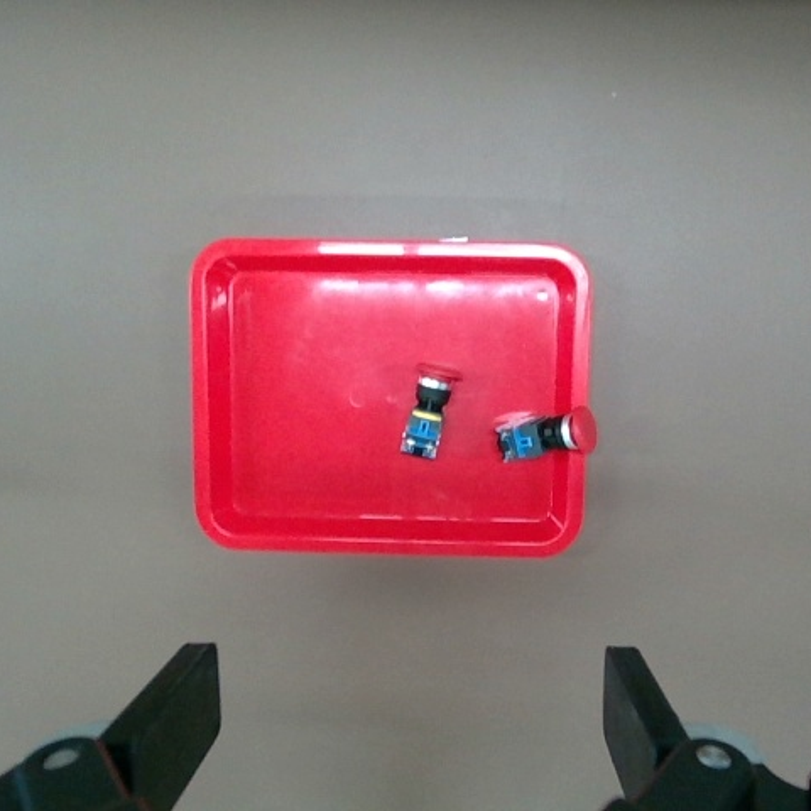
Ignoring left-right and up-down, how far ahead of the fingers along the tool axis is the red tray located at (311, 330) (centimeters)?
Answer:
42.0 cm
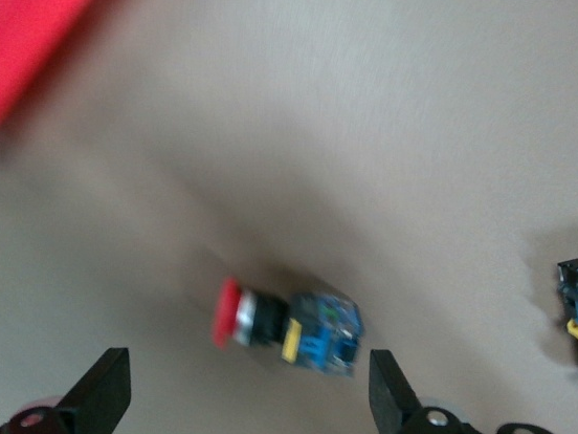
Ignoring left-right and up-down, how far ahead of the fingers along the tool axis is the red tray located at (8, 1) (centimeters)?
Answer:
6.4 cm
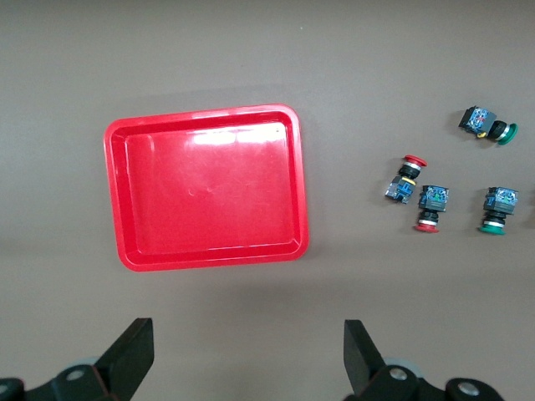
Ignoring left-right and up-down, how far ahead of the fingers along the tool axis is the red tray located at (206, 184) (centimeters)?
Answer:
41.8 cm
